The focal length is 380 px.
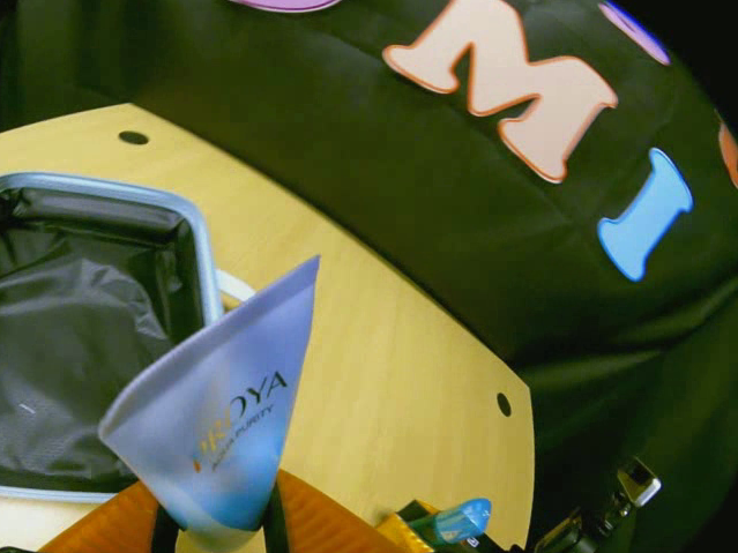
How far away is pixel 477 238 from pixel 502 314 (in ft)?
0.574

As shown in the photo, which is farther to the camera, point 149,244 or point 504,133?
point 504,133

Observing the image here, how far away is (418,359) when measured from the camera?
1.768ft

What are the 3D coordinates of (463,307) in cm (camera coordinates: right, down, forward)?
(18.0, 5.9, 67.5)

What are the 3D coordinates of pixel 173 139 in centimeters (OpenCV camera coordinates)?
(-32.1, -29.6, 55.8)

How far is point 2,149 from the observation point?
0.298 meters

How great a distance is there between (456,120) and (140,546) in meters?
0.591

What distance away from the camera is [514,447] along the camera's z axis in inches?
23.04

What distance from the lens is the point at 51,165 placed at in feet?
1.118

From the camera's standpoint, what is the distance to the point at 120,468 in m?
0.185

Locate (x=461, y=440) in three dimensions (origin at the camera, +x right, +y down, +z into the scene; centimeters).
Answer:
(15.5, 25.7, 48.8)

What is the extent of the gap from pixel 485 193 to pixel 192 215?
0.430 m

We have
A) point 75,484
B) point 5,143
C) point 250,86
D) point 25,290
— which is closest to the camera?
point 75,484

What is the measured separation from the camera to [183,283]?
31.1 cm

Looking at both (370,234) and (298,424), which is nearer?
(298,424)

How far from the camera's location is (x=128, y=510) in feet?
0.230

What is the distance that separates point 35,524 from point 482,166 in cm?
68.8

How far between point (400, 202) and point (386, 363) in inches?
11.21

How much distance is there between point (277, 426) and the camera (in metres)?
0.091

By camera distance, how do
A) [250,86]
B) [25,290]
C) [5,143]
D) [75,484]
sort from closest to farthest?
[75,484] → [25,290] → [5,143] → [250,86]

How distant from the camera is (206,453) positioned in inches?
2.85

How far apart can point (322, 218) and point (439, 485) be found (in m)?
0.505
